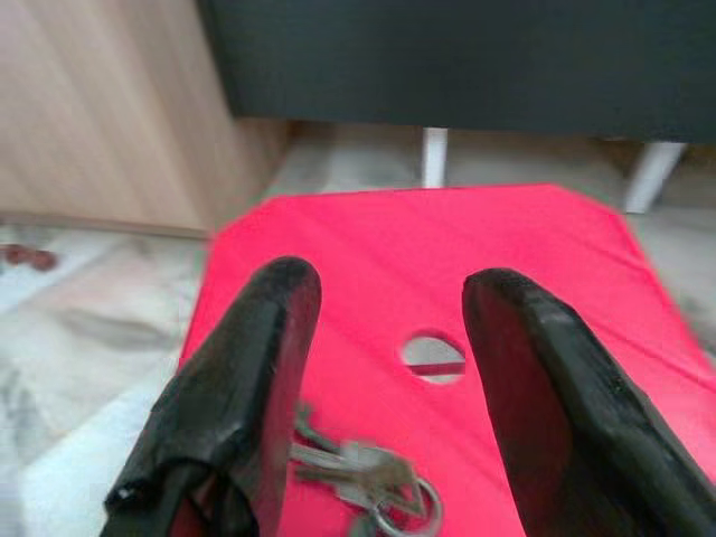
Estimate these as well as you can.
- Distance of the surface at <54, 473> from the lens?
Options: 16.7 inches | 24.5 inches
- 24.5 inches
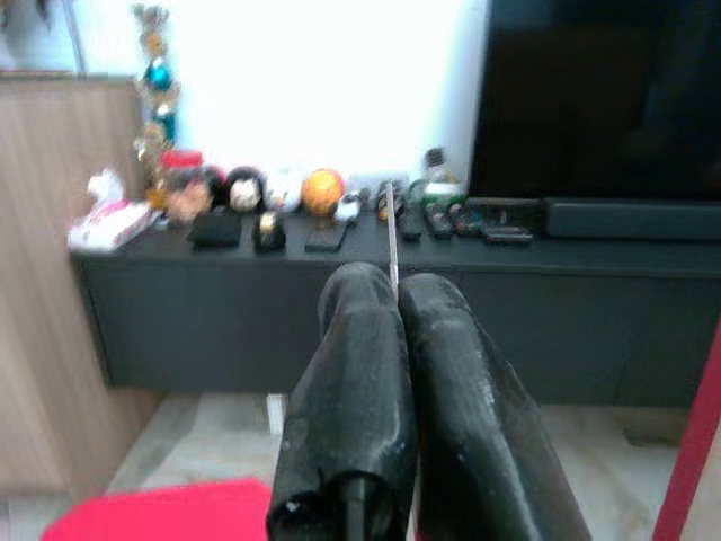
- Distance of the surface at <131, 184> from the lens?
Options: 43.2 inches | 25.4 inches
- 43.2 inches
